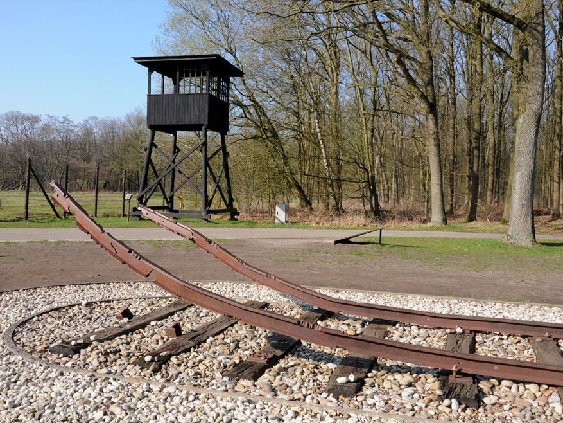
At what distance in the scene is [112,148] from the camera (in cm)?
5735

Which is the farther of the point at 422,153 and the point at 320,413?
the point at 422,153

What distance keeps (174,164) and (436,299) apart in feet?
50.1

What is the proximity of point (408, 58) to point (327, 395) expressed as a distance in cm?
1850

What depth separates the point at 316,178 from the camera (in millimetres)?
27304

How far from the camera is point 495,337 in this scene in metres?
5.45

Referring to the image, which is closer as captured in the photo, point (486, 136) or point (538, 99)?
point (538, 99)

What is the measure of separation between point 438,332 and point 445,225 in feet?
54.7

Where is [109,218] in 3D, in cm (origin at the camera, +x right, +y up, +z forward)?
(-789, -31, 2313)

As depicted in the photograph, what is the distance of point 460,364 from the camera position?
3.88 meters

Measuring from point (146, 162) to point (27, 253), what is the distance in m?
10.4

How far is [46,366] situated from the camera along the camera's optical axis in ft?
14.0

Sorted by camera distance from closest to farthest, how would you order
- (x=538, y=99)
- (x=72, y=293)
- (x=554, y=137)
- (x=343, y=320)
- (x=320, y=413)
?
(x=320, y=413)
(x=343, y=320)
(x=72, y=293)
(x=538, y=99)
(x=554, y=137)

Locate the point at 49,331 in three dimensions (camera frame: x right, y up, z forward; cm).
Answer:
(-251, -129, 545)

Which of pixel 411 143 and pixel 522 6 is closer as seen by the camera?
pixel 522 6

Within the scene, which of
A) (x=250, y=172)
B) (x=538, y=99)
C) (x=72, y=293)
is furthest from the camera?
(x=250, y=172)

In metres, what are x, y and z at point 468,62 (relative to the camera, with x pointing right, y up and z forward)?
(10.48, 8.31, 28.26)

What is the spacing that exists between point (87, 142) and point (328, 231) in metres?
49.0

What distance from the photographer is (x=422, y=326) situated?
5887 millimetres

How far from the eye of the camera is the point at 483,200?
35359mm

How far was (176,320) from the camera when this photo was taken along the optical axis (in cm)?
600

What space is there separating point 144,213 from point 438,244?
10.9 meters

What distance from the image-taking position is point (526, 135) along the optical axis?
1463 cm
